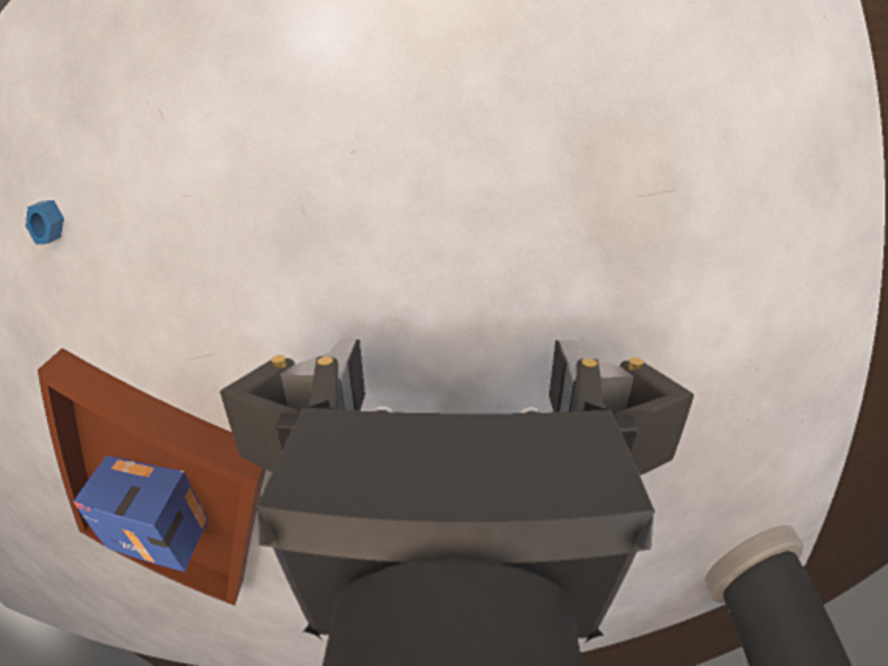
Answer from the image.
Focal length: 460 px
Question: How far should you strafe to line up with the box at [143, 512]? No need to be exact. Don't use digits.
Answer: left: seventeen centimetres

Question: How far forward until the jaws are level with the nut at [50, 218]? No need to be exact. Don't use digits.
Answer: two centimetres

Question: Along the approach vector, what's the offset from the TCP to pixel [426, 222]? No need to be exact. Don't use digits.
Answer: three centimetres

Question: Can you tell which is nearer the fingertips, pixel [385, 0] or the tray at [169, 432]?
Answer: pixel [385, 0]

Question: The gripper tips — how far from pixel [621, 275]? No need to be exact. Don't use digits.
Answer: eight centimetres

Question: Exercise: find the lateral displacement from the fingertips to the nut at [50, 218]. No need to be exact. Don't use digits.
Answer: left: nineteen centimetres

